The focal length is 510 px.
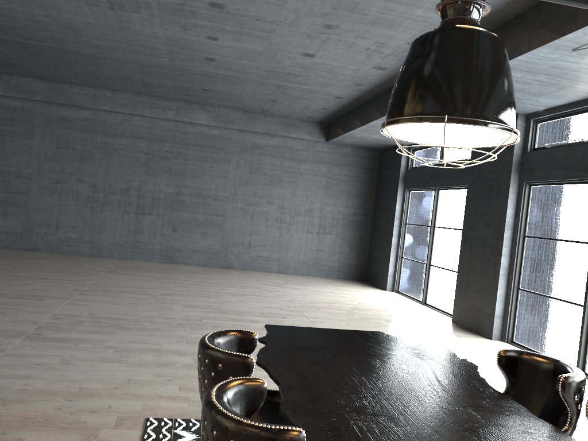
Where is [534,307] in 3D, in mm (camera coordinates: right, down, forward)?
(3771, 1446, 7990)

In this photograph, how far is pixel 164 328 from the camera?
22.4 feet

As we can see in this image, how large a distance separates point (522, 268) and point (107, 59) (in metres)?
8.62

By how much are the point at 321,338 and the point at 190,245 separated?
35.4 ft

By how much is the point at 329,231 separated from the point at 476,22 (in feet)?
40.4

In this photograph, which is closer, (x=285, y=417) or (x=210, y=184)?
(x=285, y=417)

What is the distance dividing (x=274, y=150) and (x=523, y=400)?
38.7 ft

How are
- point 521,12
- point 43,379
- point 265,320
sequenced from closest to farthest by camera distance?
point 43,379 < point 521,12 < point 265,320

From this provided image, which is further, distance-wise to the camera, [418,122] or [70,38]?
[70,38]

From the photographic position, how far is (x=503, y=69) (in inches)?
84.9

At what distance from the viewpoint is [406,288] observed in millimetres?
12629

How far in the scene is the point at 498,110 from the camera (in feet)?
6.89

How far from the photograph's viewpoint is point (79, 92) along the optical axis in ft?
42.6

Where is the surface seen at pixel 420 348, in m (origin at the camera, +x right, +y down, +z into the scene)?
(0.86, 0.90, 3.46)

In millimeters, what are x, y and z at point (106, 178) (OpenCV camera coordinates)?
(-4907, -970, 13326)

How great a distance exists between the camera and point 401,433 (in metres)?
2.01

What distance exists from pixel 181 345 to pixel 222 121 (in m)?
8.65

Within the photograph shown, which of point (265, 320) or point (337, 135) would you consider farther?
point (337, 135)

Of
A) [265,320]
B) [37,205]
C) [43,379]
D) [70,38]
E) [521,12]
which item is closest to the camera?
[43,379]

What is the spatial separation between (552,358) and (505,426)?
833mm

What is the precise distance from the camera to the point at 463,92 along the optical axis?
2081 mm

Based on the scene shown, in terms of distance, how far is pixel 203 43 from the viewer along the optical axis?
839cm

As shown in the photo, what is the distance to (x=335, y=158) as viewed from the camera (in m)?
14.5
